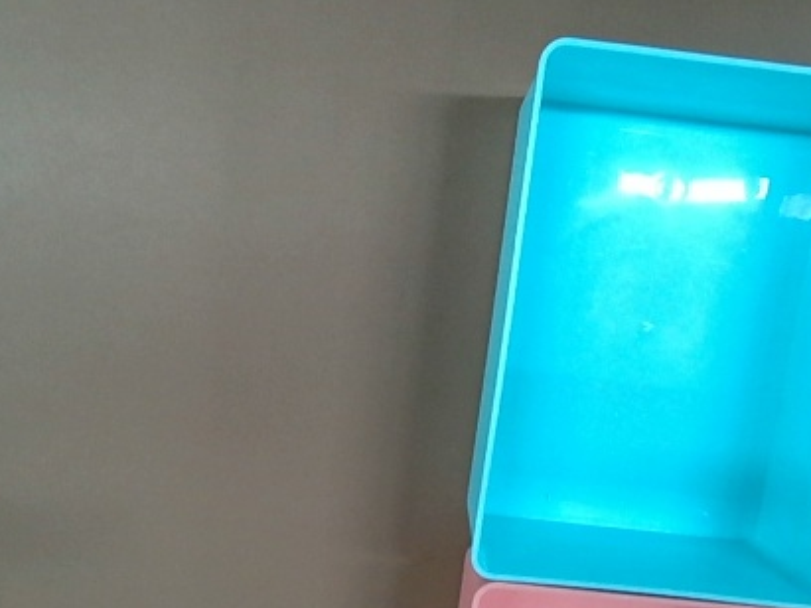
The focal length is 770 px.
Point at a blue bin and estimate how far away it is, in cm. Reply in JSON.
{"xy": [713, 251], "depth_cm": 54.2}
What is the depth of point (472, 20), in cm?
51.4
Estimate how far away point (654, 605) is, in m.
0.58
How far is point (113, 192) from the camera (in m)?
0.53
